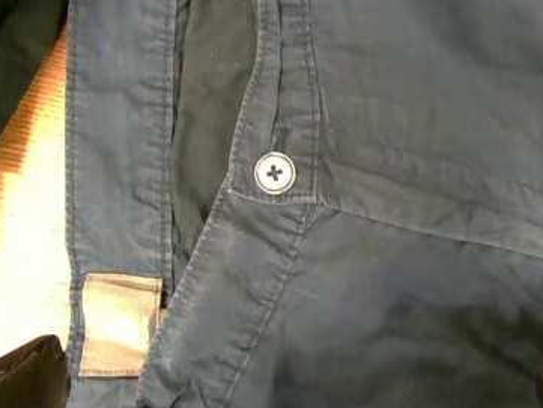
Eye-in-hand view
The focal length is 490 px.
Left or right of the gripper: the small grey button? Answer: left
How far ahead of the fingertips is the small grey button, measured along the gripper's pointing direction (inches)? Answer: about 4.2 in
